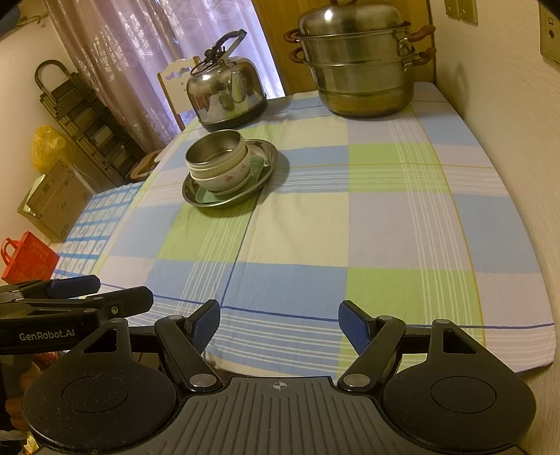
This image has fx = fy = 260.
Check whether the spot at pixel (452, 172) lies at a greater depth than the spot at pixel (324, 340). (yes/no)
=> yes
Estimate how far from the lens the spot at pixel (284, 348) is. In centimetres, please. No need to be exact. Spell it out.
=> twenty-nine centimetres
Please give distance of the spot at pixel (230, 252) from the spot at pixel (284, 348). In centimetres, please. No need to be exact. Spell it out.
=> nineteen centimetres
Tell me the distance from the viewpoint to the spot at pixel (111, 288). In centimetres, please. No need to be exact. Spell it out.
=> forty-five centimetres
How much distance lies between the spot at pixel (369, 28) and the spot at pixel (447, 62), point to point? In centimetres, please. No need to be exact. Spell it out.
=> twenty-nine centimetres
